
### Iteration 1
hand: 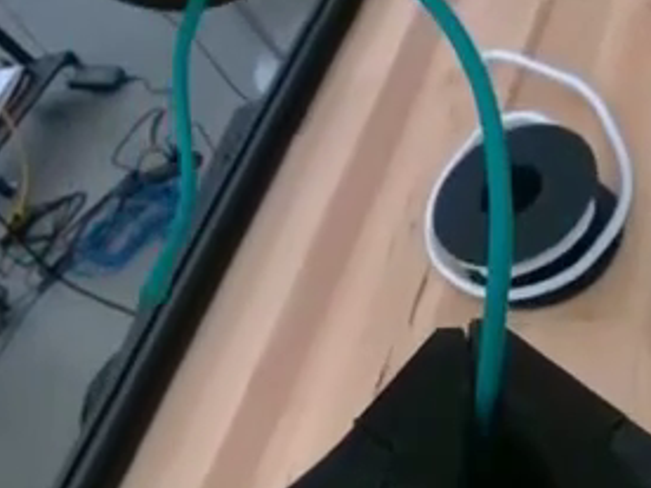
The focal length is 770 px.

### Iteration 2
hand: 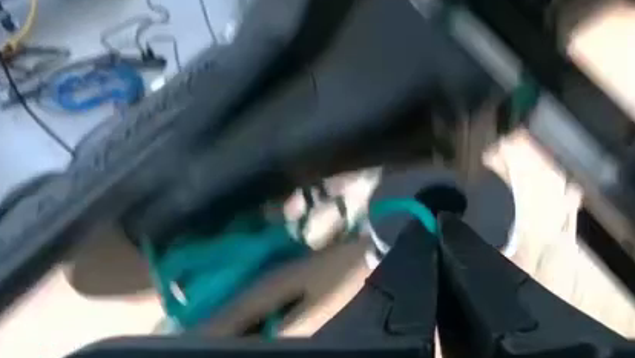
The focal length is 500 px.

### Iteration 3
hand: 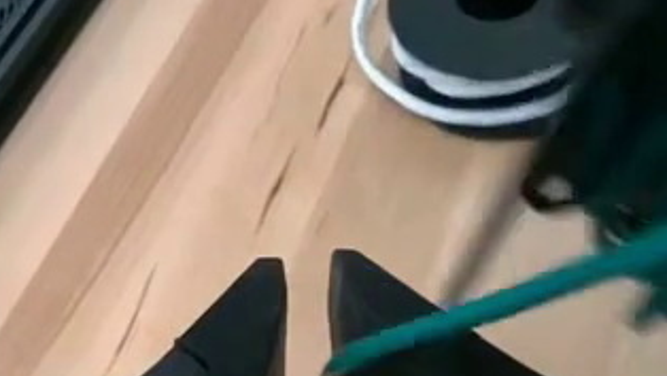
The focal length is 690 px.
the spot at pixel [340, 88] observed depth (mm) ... 251
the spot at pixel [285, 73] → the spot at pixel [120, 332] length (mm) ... 112
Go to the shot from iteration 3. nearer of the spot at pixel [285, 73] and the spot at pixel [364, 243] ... spot at pixel [364, 243]
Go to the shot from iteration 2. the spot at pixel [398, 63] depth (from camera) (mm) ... 93
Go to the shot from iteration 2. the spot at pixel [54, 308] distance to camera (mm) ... 270
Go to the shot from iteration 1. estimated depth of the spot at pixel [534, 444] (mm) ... 71
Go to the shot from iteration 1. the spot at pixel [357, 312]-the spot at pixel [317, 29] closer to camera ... spot at pixel [357, 312]
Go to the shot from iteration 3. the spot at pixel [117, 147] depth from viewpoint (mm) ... 258
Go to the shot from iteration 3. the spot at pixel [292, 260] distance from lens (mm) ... 220
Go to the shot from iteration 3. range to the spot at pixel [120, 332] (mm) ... 219
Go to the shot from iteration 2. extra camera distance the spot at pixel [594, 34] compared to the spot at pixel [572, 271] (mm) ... 123
